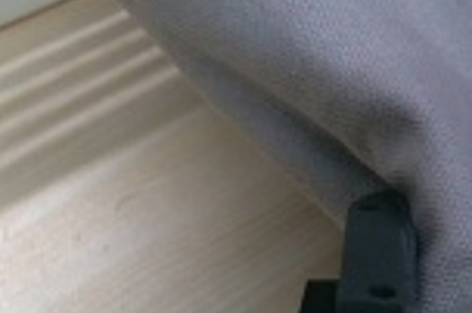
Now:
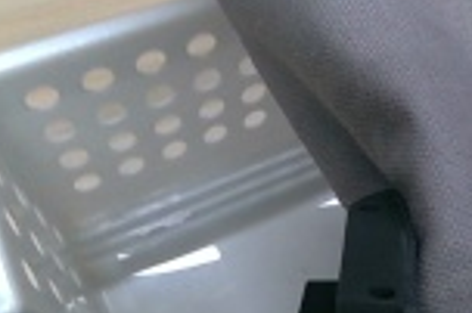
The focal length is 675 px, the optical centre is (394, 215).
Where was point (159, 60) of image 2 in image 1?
out of view
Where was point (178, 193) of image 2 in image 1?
out of view
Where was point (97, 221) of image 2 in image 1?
out of view
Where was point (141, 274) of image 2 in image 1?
out of view
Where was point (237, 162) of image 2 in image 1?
out of view
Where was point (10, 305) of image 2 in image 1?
out of view
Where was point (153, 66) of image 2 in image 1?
out of view
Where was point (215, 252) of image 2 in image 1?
out of view
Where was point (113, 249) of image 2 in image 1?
out of view
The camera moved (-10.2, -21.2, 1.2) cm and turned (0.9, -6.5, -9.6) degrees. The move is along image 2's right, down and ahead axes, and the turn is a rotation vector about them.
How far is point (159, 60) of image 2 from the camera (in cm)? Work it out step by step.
Match in image 1: out of view, so can't triangulate
Depth ≈ 18.5 cm
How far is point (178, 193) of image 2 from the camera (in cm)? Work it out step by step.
Match in image 1: out of view, so can't triangulate
Depth ≈ 24.1 cm
